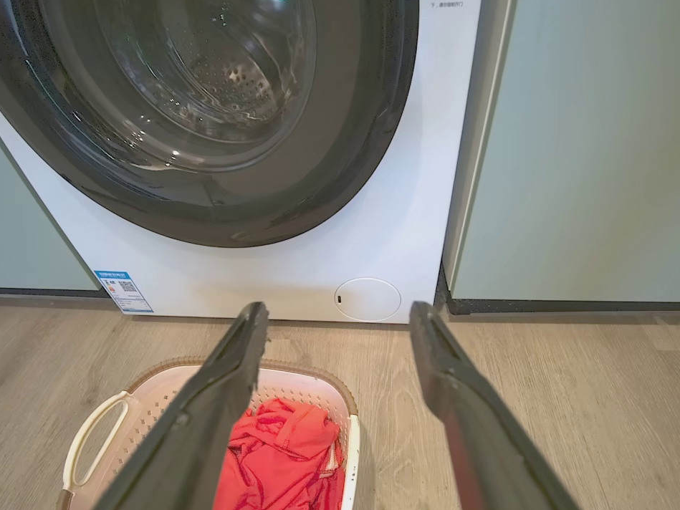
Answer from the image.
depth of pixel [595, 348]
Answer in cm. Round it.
About 61 cm.
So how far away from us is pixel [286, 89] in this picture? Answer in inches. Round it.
It's roughly 16 in from the lens.
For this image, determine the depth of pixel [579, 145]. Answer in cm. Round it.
Looks like 42 cm.
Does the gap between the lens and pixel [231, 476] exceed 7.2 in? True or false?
True.
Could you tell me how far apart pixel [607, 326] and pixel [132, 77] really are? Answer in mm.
Estimated: 853 mm.
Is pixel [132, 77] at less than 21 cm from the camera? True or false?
False.
